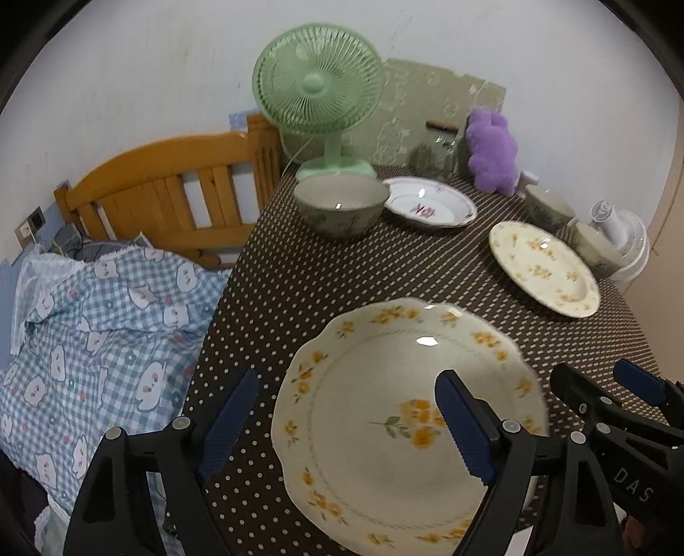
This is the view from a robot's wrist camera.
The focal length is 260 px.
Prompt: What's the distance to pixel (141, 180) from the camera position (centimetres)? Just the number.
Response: 54.3

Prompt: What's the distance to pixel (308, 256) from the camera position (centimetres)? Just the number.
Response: 33.1

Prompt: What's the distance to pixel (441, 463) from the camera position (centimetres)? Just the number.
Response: 15.9

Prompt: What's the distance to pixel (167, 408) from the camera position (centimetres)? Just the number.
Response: 33.0

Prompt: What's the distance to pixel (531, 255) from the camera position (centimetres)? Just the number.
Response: 34.2

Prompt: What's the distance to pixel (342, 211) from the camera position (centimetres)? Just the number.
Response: 28.0

